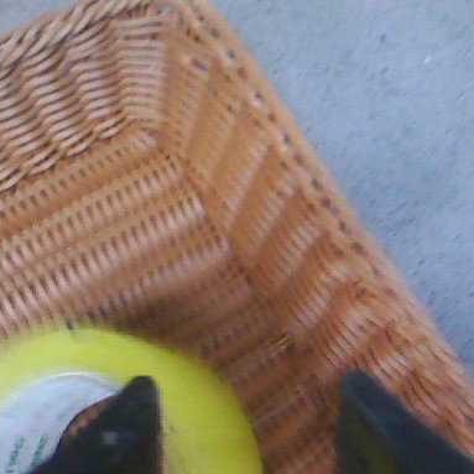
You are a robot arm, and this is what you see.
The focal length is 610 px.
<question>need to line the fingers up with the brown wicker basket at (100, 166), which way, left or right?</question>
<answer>left</answer>
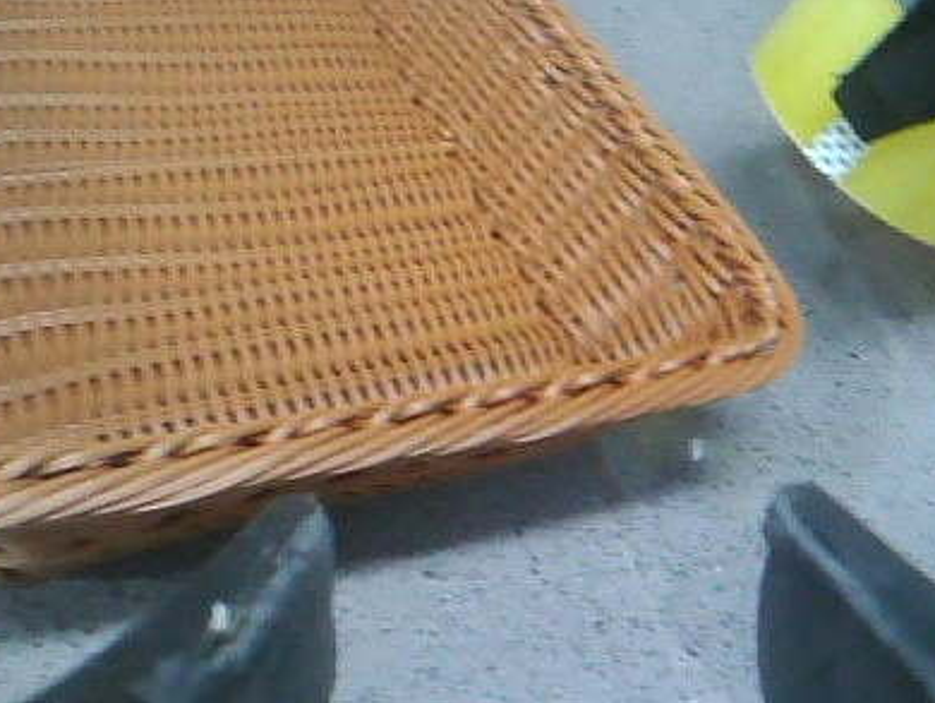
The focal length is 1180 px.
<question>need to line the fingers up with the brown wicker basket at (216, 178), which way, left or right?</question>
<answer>left</answer>
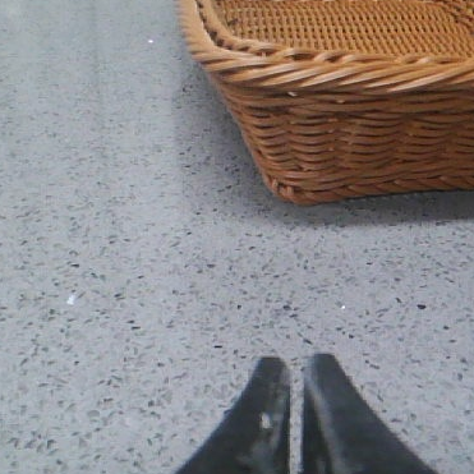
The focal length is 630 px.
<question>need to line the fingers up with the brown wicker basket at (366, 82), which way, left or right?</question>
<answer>right</answer>
